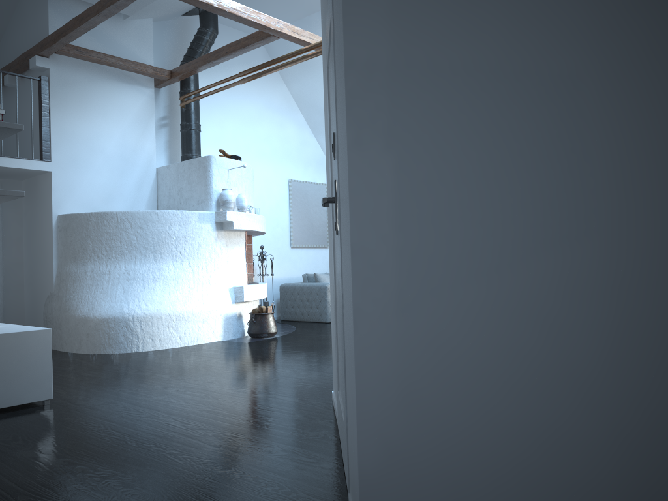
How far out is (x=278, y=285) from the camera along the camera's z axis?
9852 mm

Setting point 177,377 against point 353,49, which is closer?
point 353,49

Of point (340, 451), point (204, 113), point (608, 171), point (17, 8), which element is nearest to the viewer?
point (608, 171)

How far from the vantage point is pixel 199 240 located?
7039 mm

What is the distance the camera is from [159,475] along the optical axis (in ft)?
8.05

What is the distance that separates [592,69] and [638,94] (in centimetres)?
11

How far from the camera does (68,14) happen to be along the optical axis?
7.17 metres

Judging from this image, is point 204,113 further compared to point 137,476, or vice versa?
point 204,113

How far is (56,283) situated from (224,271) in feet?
6.48

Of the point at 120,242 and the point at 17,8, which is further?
the point at 17,8

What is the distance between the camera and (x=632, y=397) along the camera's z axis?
1.11 meters

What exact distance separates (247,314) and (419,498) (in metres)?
6.33

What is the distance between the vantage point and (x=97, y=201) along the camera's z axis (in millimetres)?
7340

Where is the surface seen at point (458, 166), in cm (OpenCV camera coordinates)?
(29, -20, 136)

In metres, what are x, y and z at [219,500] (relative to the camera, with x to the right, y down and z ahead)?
(-0.43, 0.94, 2.16)

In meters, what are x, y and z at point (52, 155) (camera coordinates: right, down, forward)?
(-3.38, -1.14, 6.95)

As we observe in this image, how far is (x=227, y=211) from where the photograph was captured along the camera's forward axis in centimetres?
712

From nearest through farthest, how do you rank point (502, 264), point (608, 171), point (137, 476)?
point (608, 171) < point (502, 264) < point (137, 476)

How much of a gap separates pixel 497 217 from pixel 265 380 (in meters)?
3.45

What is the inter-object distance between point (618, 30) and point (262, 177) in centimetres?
876

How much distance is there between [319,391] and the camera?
399cm

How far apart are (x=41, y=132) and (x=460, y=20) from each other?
6.75 m

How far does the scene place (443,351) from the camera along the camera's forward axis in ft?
4.56
